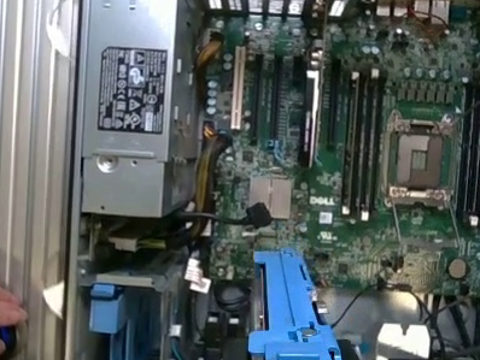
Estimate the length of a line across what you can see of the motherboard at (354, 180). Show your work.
Actual size: about 29.2 cm
Endpoints: (351, 288), (359, 17)
Size in the image = sqrt((359 - 351)^2 + (288 - 17)^2) = 271 px
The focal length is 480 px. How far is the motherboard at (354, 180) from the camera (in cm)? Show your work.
Distance from the camera = focal length * actual size / size in the image = 480 * 29.2 / 271 = 51.7 cm
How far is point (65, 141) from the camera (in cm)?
54.2
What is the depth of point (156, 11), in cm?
36.1
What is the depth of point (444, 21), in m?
0.474
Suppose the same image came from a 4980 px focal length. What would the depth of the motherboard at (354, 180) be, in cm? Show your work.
Distance from the camera = focal length * actual size / size in the image = 4980 * 29.2 / 271 = 536.6 cm
